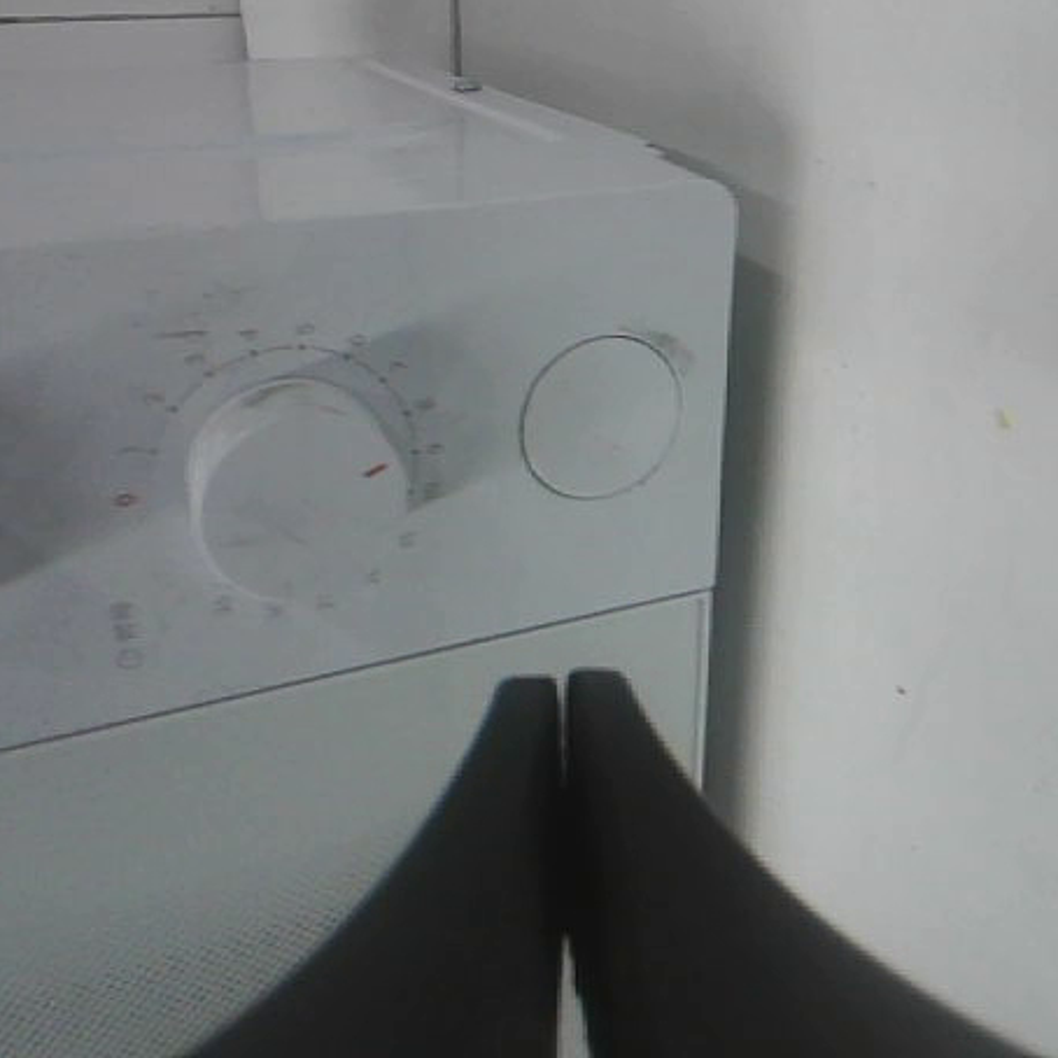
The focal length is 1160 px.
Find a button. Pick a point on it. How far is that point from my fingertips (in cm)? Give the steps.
Where the fingertips would meet: pixel (540, 758), depth ~ 12.0 cm
Button: pixel (602, 418), depth ~ 23.4 cm
Ahead = object depth - fingertip depth = 23.4 - 12.0 = 11.4 cm
Right of the fingertips ~ 1.3 cm
Down from the fingertips ~ -3.9 cm
Straight-line distance = sqrt(ahead**2 + right**2 + down**2) = sqrt(11.4**2 + 1.3**2 + (-3.9)**2) = 12.1 cm
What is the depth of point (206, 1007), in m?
0.257
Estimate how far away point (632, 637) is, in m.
0.260
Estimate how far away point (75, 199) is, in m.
0.216
